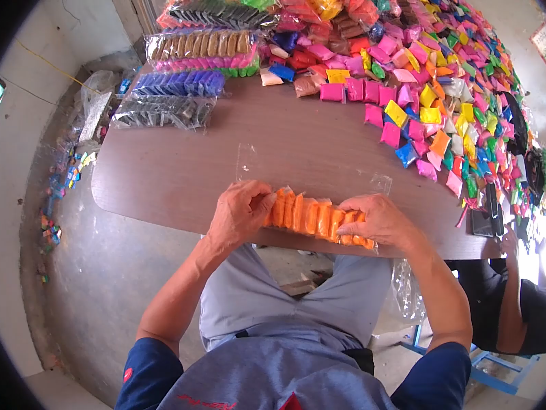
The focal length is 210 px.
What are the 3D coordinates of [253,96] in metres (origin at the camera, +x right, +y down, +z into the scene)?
(-0.049, -0.253, 0.445)

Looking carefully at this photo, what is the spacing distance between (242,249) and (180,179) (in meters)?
0.245

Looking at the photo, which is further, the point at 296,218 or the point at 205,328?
the point at 205,328

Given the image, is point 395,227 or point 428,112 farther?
point 428,112

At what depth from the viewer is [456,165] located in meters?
0.406

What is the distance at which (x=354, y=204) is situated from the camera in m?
0.327

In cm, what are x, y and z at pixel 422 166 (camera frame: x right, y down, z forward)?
(35.3, -9.2, 39.8)

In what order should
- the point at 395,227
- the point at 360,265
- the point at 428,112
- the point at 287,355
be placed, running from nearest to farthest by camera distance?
the point at 395,227
the point at 287,355
the point at 428,112
the point at 360,265

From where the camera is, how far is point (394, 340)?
0.893m

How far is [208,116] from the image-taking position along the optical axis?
41.1cm

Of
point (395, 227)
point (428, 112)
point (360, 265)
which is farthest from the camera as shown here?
point (360, 265)

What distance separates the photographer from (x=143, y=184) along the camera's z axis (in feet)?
1.307

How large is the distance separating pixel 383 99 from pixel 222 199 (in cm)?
45.5

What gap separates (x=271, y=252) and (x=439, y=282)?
856mm

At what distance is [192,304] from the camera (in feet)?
0.988

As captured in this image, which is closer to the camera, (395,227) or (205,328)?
(395,227)

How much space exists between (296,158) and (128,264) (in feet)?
3.693

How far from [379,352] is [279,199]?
47.44 inches

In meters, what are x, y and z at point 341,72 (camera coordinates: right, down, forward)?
(0.160, -0.321, 0.413)

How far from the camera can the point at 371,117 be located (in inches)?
16.62

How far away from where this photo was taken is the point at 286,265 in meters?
1.006

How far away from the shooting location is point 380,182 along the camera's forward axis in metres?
0.364

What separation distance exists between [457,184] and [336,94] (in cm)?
40.8
